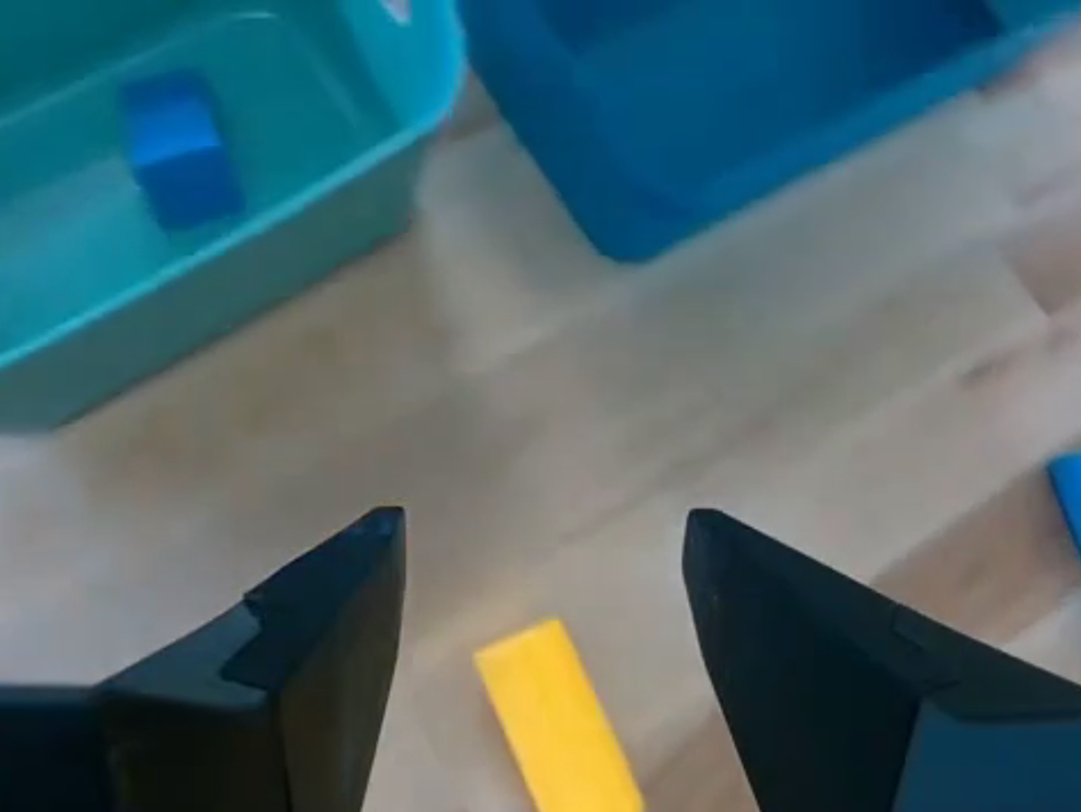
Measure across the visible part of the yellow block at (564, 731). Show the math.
Physical size ~ 3.0 cm
Opposite edges: (513, 753), (605, 714)
Size in pixels = sqrt((605 - 513)**2 + (753 - 714)**2) = 100 px
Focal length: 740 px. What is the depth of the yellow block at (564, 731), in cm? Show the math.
Depth = focal length * physical size / size in pixels = 740 * 3.0 / 100 = 22.2 cm
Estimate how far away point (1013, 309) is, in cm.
29.9
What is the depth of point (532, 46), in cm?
23.8
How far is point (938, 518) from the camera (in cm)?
27.2
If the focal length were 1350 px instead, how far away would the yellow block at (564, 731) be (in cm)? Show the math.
Depth = focal length * physical size / size in pixels = 1350 * 3.0 / 100 = 40.5 cm
